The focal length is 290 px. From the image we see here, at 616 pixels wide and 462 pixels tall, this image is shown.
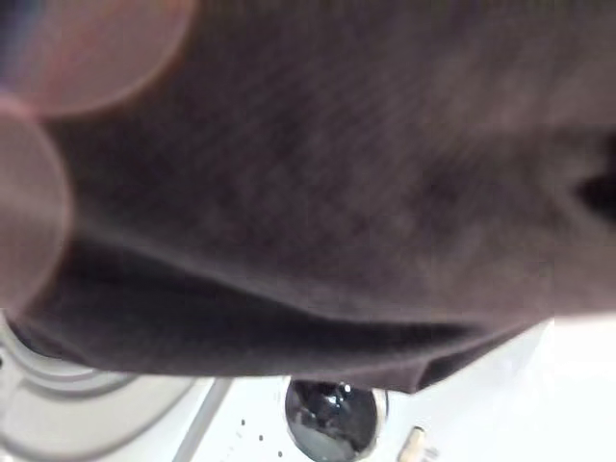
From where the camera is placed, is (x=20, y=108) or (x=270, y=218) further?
(x=270, y=218)

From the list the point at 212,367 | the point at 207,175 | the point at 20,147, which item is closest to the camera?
the point at 20,147

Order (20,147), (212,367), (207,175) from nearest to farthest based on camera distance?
1. (20,147)
2. (207,175)
3. (212,367)

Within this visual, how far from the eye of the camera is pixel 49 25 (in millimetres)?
68

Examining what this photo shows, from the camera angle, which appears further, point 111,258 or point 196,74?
point 196,74

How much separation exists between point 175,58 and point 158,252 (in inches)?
1.92

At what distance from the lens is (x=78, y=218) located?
6.7 centimetres

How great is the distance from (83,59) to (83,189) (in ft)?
0.096

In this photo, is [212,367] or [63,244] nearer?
[63,244]

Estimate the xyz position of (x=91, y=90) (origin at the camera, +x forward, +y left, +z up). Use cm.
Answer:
(6.4, 4.9, 3.3)

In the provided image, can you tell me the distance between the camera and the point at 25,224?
2.43 inches

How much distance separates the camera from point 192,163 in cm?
7.2

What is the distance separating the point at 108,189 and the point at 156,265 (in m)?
0.021

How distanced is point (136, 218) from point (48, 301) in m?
0.026

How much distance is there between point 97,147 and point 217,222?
0.031 metres

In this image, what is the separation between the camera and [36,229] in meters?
0.063

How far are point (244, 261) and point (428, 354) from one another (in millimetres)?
83

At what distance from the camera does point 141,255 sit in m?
0.071

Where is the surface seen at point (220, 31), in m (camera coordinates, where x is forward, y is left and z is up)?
(0.117, 0.038, 0.083)

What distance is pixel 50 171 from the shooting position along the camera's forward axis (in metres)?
0.062

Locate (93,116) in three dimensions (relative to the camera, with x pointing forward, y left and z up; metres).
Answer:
(0.065, 0.049, 0.027)

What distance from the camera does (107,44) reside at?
66 mm

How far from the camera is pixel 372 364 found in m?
0.138
